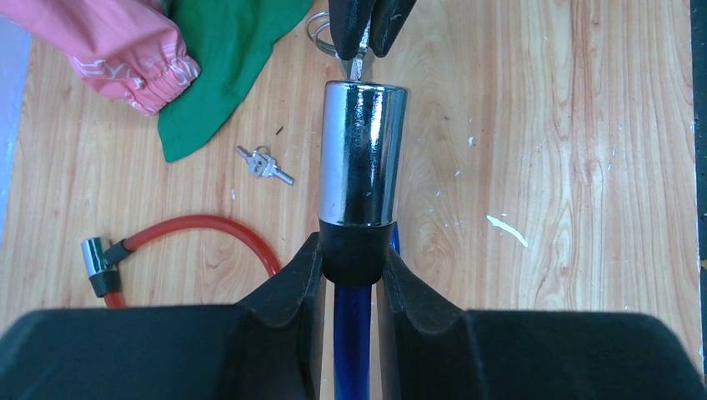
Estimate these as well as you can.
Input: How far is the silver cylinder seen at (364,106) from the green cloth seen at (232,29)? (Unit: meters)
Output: 0.315 m.
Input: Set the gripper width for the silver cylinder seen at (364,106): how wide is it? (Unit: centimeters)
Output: 2.1 cm.
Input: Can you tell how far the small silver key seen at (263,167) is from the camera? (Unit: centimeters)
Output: 32.7 cm.
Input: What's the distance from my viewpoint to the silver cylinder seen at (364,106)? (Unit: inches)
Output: 3.6 in.
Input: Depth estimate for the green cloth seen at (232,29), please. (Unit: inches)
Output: 13.6 in.
